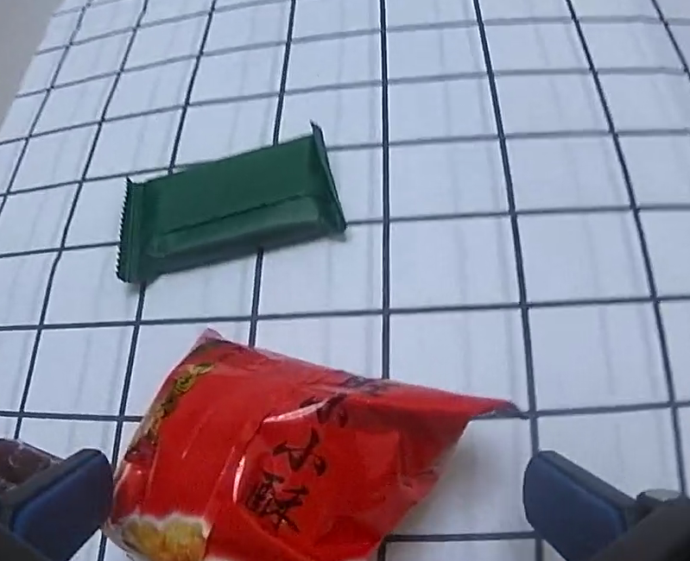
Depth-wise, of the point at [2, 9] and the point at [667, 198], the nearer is the point at [667, 198].
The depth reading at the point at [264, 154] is 257 mm.
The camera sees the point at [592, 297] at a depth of 212 mm.
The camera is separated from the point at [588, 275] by 216 mm.
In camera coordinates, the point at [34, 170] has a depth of 299 mm.
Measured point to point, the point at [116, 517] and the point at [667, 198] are 220 mm apart.
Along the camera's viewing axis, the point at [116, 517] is 153 mm out.
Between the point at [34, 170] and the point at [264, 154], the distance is 133 mm.
